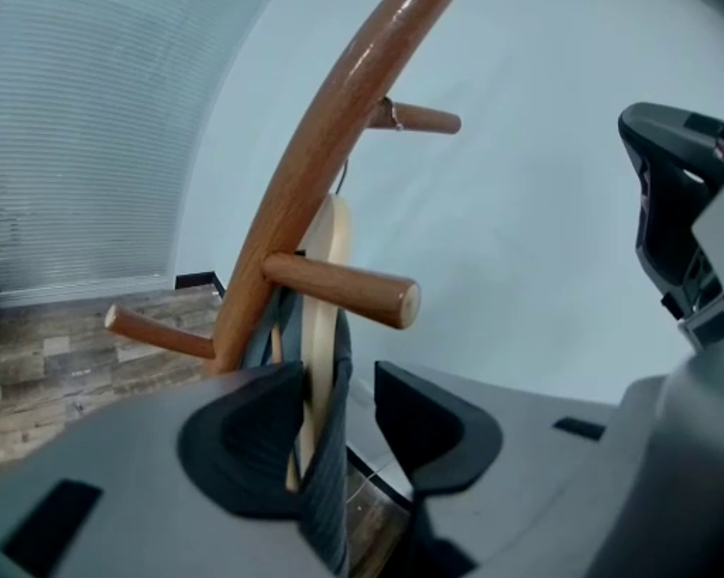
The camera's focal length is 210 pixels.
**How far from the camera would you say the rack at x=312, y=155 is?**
7.1 centimetres

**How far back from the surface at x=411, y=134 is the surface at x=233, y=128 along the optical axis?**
8.5 centimetres

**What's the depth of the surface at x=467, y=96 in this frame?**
37.9 centimetres

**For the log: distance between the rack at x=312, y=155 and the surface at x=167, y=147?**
82.3 centimetres

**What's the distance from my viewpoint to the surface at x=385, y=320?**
8.2 centimetres

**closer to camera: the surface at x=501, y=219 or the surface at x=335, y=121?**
The surface at x=335, y=121

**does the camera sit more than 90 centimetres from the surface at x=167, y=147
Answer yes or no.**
No

